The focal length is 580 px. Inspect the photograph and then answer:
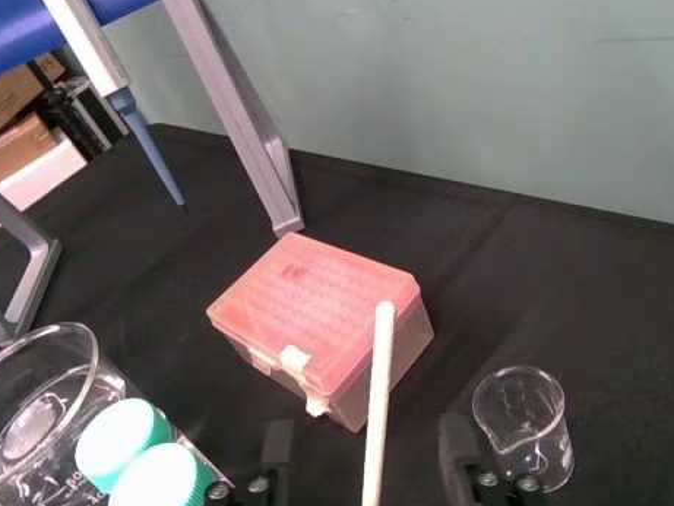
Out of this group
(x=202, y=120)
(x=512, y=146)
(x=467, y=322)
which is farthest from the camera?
(x=202, y=120)

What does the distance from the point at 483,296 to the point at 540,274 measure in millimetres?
38

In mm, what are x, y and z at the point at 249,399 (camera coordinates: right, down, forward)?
(-58, 97, 383)

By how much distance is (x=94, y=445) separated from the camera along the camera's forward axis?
22.1 cm

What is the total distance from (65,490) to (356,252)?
262 millimetres

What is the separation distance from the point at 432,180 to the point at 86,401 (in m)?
0.323

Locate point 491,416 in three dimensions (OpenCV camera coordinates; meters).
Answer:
(0.071, 0.075, 0.266)

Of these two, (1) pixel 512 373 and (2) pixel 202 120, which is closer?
(1) pixel 512 373

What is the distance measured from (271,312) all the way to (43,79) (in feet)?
3.111

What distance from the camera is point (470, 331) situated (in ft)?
1.167

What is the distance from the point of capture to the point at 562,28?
61.3 cm

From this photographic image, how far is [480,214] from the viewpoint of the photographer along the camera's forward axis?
430 mm

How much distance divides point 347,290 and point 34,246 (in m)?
0.439

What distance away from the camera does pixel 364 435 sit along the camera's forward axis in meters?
0.330

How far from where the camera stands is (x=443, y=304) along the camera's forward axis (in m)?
0.380

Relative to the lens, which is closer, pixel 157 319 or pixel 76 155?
pixel 157 319

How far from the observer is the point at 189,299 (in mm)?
490

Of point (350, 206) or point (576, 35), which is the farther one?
point (576, 35)

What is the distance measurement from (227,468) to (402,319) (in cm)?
14.0

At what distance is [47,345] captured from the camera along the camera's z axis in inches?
11.87

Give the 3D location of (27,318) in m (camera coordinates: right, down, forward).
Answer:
(-0.293, 0.062, 0.542)

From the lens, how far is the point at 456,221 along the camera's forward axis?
0.435 meters

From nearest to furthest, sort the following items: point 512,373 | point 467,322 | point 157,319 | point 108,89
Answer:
point 512,373 → point 467,322 → point 108,89 → point 157,319
